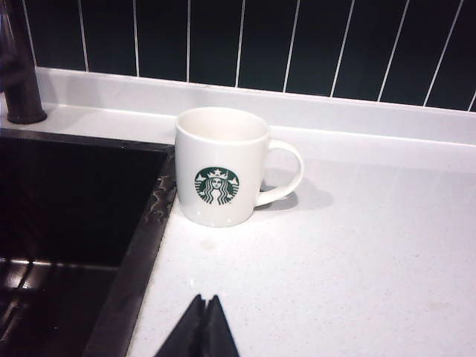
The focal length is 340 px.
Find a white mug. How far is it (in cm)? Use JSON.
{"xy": [222, 166], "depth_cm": 28.2}
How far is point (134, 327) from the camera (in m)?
0.222
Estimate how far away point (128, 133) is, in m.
0.481
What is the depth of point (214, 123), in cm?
34.3
